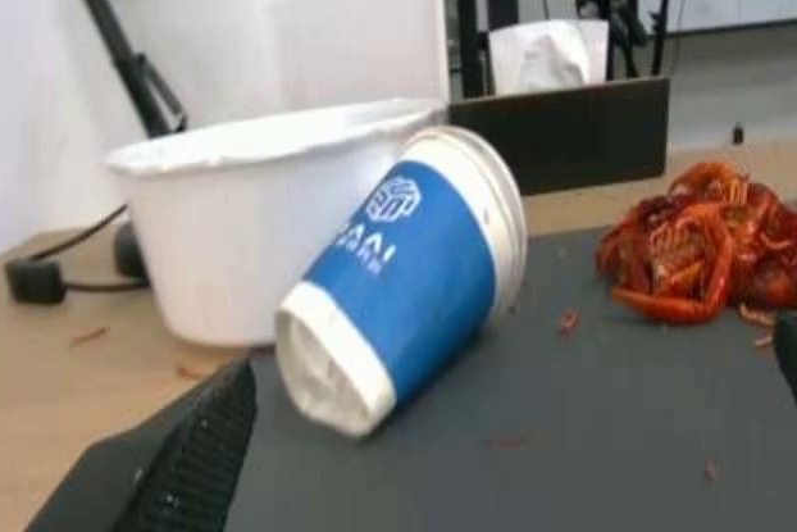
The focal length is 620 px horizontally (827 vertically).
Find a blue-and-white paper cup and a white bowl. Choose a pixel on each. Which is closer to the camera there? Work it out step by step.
Blue-and-white paper cup: at (408, 277), depth ≈ 29.5 cm
White bowl: at (254, 208), depth ≈ 34.0 cm
Depths: 29.5 < 34.0
Closer to the camera: blue-and-white paper cup
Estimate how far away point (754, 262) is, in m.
0.353
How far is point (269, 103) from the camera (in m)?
0.710
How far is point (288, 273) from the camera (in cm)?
36.0
